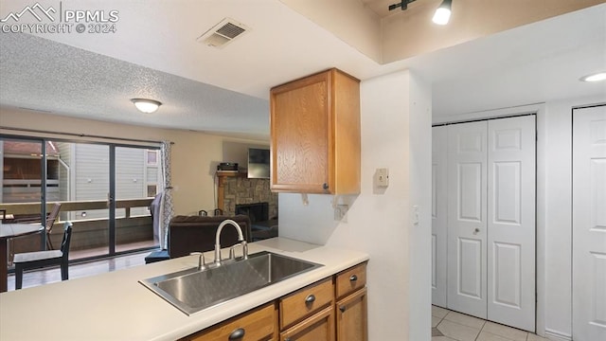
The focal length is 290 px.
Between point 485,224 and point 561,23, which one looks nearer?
point 561,23

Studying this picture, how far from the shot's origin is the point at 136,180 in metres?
5.53

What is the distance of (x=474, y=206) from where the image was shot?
9.36ft

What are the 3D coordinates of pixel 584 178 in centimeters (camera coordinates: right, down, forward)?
(232, 7, 235)

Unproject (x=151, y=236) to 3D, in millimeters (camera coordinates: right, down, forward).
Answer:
(-3124, 1353, 5883)

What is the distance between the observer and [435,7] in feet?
4.77

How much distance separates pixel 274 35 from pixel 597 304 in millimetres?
3171

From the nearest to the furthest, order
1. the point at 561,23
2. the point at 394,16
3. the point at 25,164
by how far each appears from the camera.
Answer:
the point at 561,23
the point at 394,16
the point at 25,164

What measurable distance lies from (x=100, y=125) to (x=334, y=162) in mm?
4715

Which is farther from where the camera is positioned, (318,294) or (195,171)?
(195,171)

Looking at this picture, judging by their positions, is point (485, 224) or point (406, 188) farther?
point (485, 224)

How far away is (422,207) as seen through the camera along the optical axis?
6.26 feet

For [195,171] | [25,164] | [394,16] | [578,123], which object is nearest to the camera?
[394,16]

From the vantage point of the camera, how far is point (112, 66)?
242 cm

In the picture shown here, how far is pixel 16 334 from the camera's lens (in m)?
0.94

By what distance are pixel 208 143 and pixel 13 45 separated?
4139 millimetres

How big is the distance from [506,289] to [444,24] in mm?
2576

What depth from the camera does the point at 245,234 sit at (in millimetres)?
3324

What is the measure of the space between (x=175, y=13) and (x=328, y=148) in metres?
1.02

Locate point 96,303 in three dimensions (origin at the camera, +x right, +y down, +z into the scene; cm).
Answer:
(-84, 54, 117)

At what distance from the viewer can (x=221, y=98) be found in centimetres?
340

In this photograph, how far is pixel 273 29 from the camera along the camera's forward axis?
125 centimetres

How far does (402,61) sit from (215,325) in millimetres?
1605
